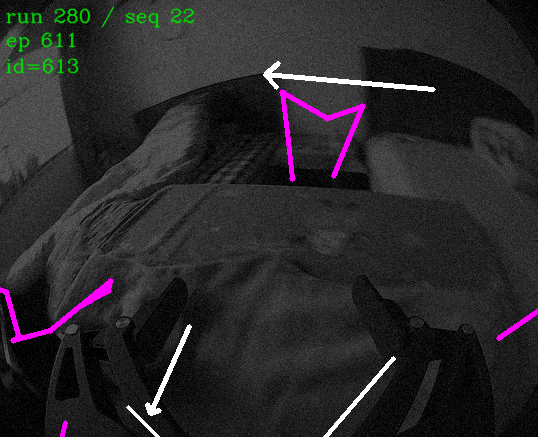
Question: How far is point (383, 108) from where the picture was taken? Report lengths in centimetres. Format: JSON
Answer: {"result_cm": 100.2}

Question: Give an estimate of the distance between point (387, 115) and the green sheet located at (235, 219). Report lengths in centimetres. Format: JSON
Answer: {"result_cm": 120.5}

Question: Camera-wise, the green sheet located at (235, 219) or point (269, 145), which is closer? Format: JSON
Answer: {"result": "green sheet located at (235, 219)"}

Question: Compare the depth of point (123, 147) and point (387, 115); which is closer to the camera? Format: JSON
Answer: {"result": "point (387, 115)"}

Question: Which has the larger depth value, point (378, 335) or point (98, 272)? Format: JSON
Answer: {"result": "point (98, 272)"}

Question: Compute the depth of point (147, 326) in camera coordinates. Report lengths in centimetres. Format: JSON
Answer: {"result_cm": 6.6}

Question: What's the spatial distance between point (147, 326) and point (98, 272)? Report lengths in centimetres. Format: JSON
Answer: {"result_cm": 27.4}

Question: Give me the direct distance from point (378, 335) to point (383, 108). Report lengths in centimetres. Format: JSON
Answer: {"result_cm": 136.5}

